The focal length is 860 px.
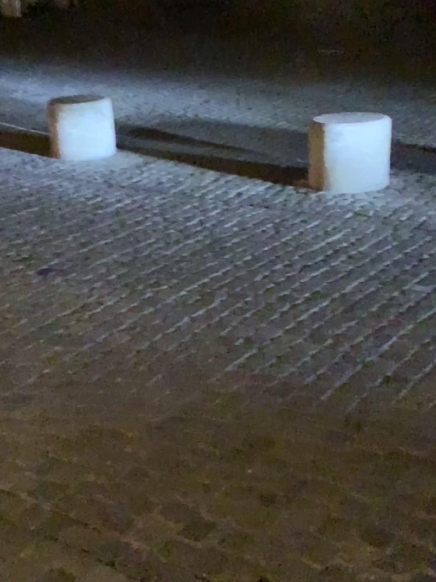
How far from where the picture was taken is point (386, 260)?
4216 millimetres

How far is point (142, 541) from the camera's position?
2.25 metres

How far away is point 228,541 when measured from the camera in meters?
2.24

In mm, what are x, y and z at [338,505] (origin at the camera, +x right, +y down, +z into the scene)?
(331, 588, 2373)

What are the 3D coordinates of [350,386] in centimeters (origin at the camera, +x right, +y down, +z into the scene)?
(45, 33, 298)

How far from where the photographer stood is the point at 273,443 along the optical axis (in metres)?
2.66

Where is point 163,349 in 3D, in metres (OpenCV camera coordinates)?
(-0.21, 0.23, 3.30)

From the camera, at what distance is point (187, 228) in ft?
15.8

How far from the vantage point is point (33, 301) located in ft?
12.5

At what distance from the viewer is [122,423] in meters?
2.80

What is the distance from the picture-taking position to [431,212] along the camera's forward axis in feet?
16.7

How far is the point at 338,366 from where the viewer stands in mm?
3128
